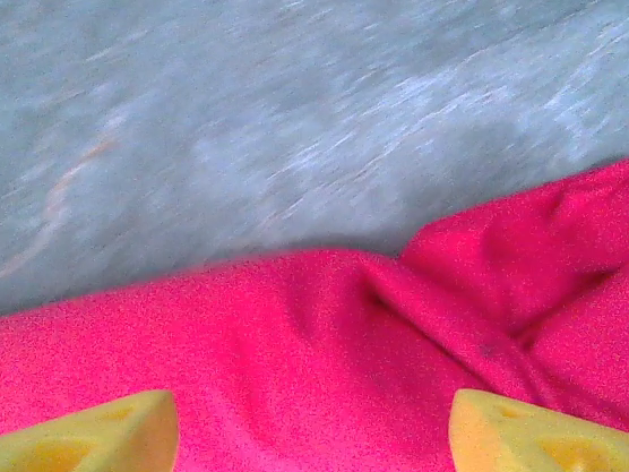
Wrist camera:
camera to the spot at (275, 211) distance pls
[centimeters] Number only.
23
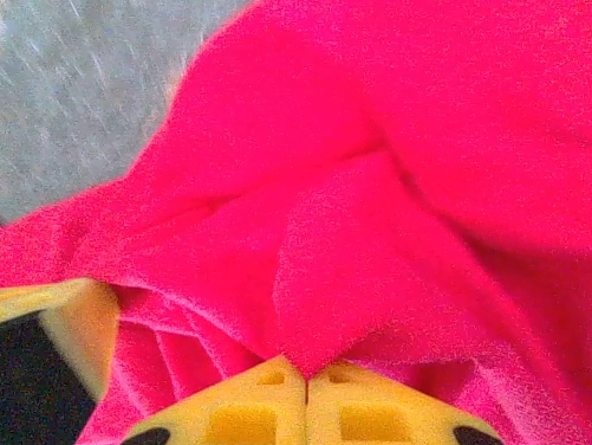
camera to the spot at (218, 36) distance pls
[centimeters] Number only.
15
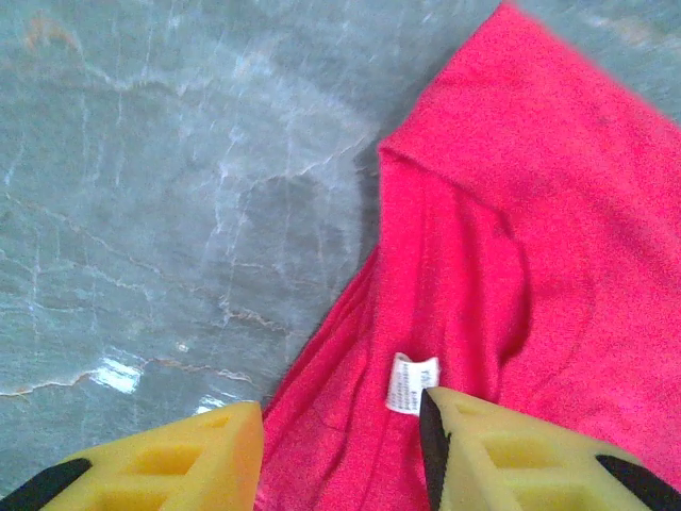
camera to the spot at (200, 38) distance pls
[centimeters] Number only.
16
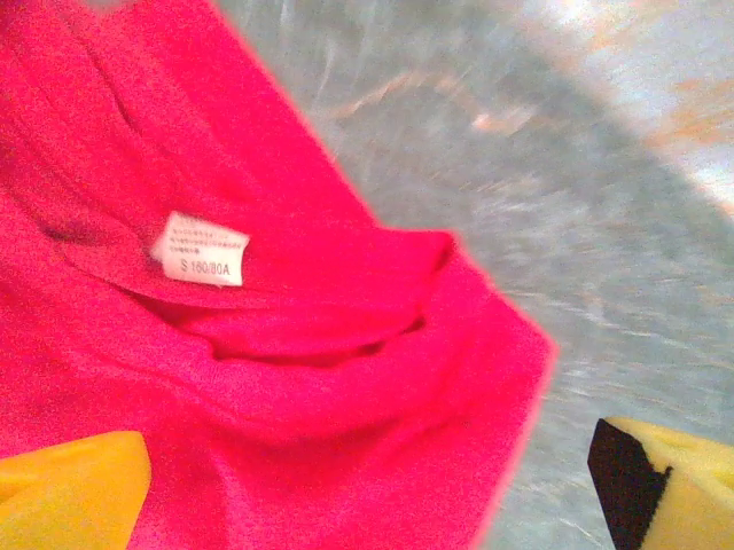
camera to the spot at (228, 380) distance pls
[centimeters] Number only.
14
